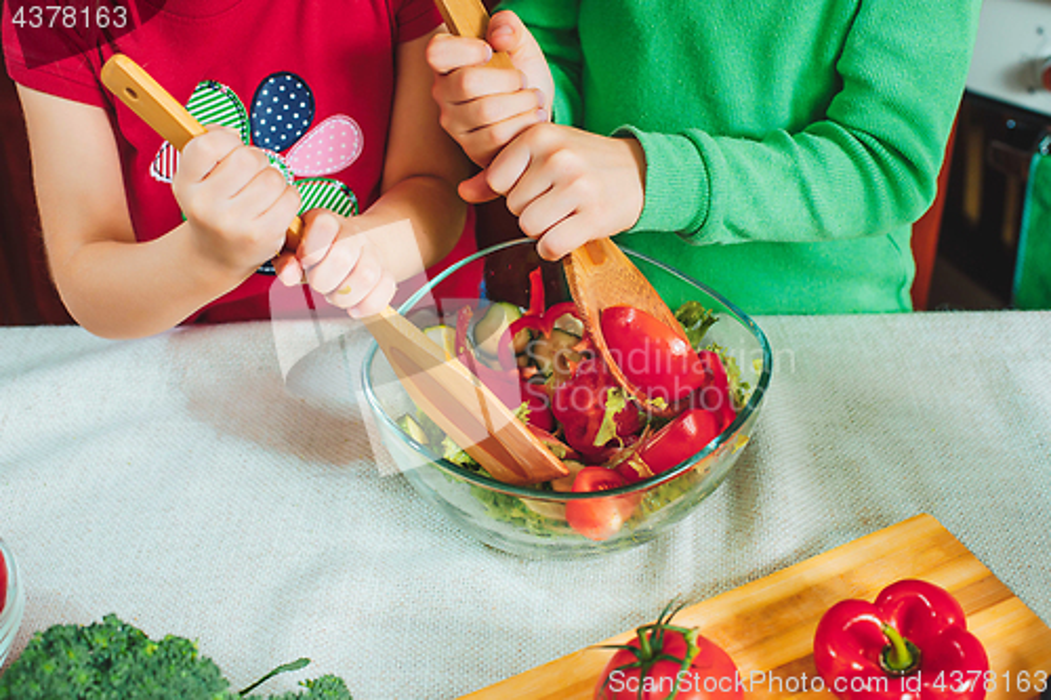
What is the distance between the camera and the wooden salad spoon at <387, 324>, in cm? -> around 49 centimeters
